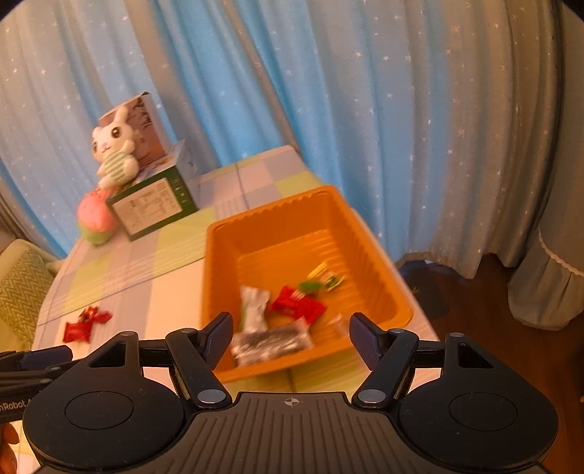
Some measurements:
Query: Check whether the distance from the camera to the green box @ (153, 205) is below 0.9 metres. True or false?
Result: True.
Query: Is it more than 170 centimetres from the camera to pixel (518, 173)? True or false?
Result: False.
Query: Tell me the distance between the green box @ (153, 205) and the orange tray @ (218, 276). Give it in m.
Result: 0.338 metres.
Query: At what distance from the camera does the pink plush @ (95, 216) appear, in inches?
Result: 23.5 inches.
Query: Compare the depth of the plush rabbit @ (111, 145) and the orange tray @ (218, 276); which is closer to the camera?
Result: The orange tray.
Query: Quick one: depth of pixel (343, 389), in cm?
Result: 26.5 centimetres.
